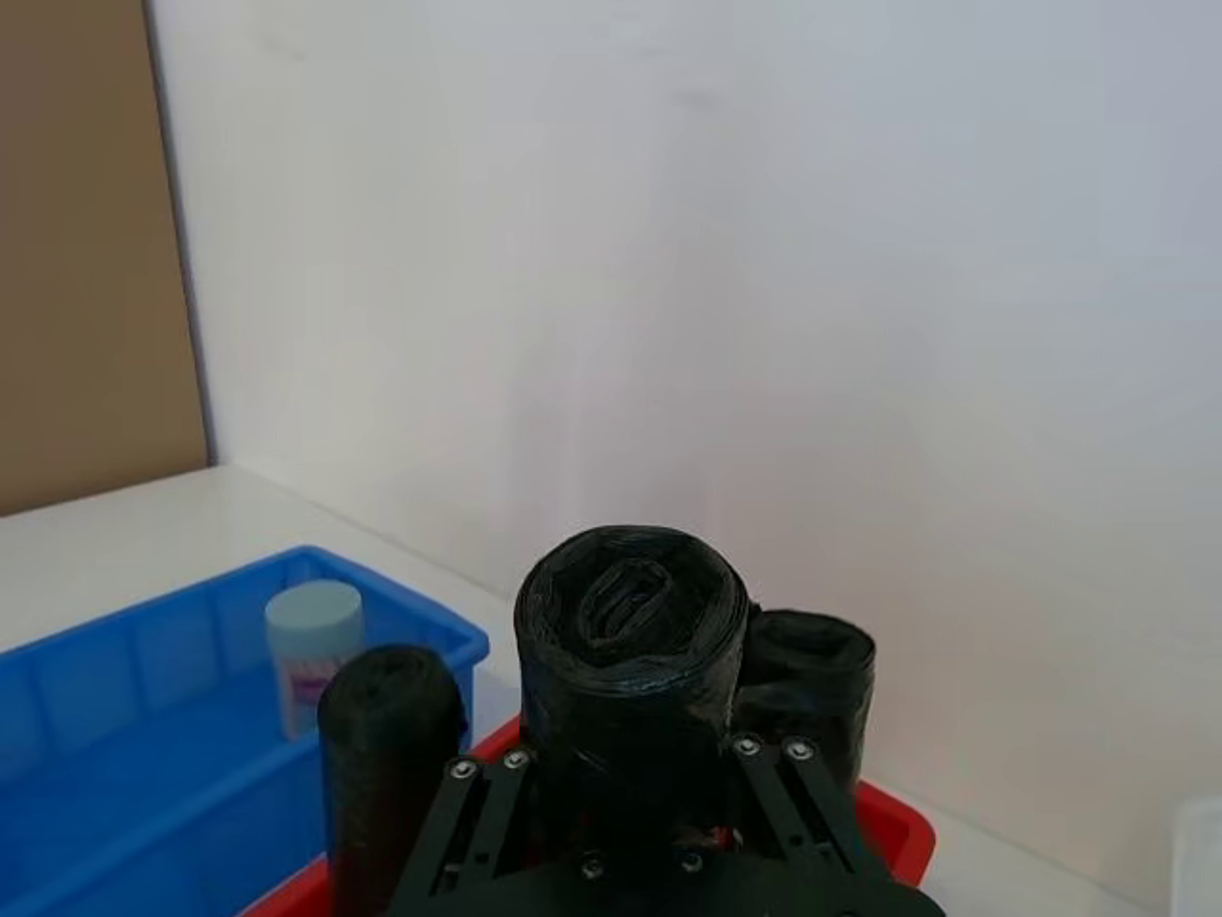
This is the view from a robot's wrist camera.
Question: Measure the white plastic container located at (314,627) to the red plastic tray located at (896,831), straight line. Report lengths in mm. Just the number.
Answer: 291

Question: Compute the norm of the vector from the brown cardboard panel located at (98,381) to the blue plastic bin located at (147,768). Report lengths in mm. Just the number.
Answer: 467

